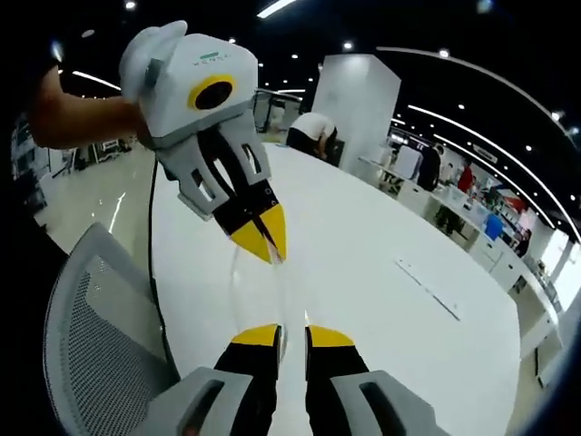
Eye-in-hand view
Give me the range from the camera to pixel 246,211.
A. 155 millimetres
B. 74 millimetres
A. 155 millimetres
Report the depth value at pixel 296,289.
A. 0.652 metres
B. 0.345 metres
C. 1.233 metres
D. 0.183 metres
B. 0.345 metres
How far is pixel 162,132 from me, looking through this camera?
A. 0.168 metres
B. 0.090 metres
B. 0.090 metres
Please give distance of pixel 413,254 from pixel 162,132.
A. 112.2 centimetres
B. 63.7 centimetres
B. 63.7 centimetres
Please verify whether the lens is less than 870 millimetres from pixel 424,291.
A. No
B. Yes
B. Yes
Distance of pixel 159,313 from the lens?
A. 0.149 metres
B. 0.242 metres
B. 0.242 metres
